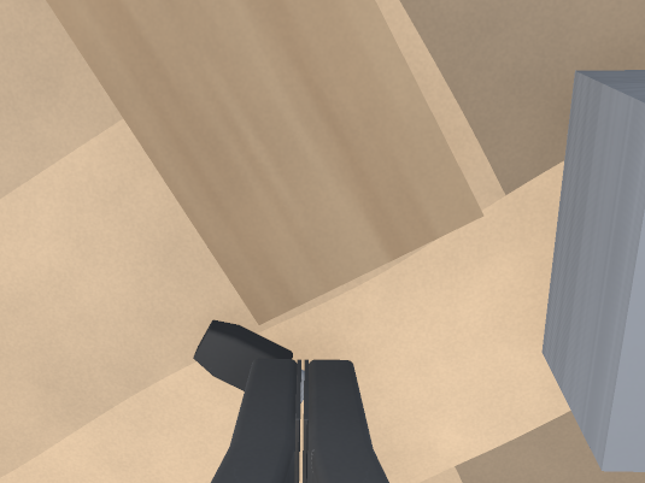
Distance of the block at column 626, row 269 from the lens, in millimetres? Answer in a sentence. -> The depth of the block at column 626, row 269 is 113 mm.
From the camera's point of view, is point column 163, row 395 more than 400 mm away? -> No
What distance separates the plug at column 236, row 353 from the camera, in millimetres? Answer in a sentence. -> The plug at column 236, row 353 sits 155 mm from the camera.
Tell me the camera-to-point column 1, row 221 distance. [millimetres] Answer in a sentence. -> Measured from the camera, point column 1, row 221 is 154 mm away.
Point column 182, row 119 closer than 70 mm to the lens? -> No
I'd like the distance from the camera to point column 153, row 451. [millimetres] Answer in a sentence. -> Relative to the camera, point column 153, row 451 sits at a depth of 175 mm.
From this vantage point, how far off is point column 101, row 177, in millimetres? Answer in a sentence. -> The camera sees point column 101, row 177 at a depth of 149 mm.
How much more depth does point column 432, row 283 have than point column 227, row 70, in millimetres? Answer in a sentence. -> Point column 432, row 283 sits deeper in the scene than point column 227, row 70, by 39 mm.
